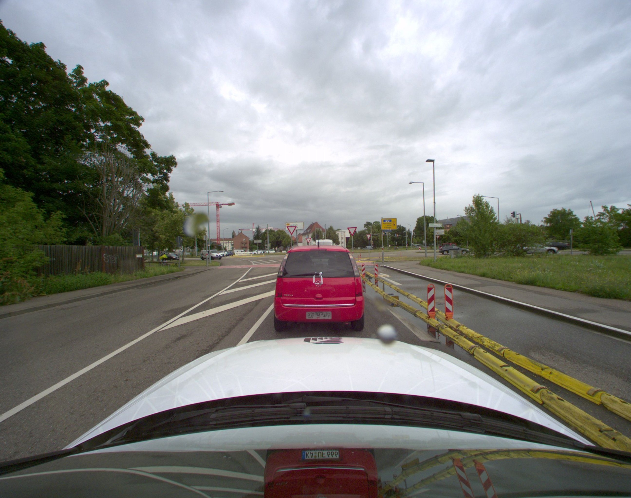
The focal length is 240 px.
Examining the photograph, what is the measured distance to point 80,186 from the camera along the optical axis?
43.6 ft

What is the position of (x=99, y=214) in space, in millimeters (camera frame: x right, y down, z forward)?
(-13869, -2075, 14867)

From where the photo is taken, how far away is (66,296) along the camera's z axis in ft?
29.7

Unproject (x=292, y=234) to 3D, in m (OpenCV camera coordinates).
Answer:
(-2.26, -1.09, 19.19)

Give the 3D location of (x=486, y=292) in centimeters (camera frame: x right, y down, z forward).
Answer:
(524, 138, 743)

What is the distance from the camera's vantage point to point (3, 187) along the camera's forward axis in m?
10.9

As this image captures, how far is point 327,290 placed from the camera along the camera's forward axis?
13.1ft

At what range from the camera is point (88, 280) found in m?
11.2

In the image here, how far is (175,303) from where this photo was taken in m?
7.29

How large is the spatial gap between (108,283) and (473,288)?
54.6ft

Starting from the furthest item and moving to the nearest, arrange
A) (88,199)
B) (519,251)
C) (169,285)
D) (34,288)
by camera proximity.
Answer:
(519,251), (88,199), (169,285), (34,288)

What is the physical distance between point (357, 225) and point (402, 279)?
816cm

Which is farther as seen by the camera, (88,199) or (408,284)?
(88,199)

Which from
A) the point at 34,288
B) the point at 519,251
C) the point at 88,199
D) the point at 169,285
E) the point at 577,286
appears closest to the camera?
the point at 577,286

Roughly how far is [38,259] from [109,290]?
2.45 metres

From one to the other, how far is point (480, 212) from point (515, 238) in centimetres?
383

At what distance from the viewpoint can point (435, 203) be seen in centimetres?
1835

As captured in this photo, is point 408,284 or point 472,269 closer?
point 408,284

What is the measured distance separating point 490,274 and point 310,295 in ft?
32.1

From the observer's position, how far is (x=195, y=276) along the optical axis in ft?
53.3

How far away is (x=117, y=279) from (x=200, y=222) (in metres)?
22.0

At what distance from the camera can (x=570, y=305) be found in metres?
5.49

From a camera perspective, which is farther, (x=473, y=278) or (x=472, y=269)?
(x=472, y=269)
